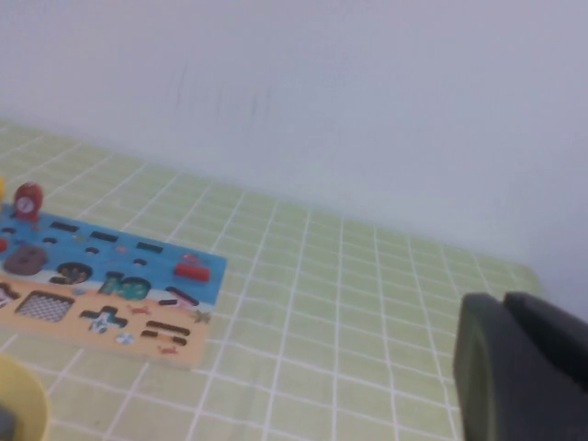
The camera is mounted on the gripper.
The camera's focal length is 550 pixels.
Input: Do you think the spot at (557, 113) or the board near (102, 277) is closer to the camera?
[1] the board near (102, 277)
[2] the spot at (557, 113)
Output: [1]
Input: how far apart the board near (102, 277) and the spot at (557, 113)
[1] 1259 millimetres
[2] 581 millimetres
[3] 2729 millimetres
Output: [2]
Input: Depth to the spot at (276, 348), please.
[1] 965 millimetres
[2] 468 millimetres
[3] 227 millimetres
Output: [2]
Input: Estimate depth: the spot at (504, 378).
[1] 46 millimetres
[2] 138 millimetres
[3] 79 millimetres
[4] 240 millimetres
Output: [3]
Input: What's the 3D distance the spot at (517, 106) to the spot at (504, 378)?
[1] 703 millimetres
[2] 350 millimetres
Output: [1]
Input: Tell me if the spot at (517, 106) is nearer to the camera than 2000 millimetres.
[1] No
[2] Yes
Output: [2]
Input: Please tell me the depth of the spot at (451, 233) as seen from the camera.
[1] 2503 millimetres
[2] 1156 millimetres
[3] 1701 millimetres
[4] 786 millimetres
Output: [4]
